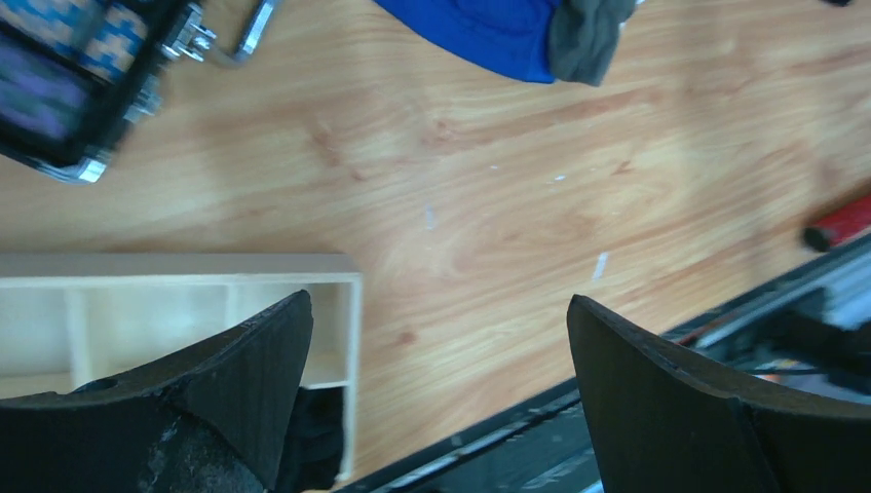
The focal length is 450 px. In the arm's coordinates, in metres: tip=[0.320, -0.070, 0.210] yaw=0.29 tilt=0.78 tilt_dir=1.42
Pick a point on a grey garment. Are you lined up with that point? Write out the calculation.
Grey garment: pixel (581, 53)
Spot straight below the gripper: (333, 221)
Error right in the picture ≈ 0.182 m
Error up in the picture ≈ 0.128 m
Picture right, in the arm's axes = (cos(yaw), sin(yaw)) = (cos(0.29), sin(0.29)) = (0.958, 0.286)
Picture up, in the arm's axes = (-sin(yaw), cos(yaw)) = (-0.286, 0.958)
Move = error right · picture right + error up · picture up = 0.182 · (0.958, 0.286) + 0.128 · (-0.286, 0.958) = (0.138, 0.175) m
Goal = tip + move = (0.320, -0.070) + (0.138, 0.175) = (0.458, 0.105) m
Distance to move = √(0.138² + 0.175²) = 0.223 m
Lined up (within 0.02 m)? 0.223 ≥ 0.02, so no
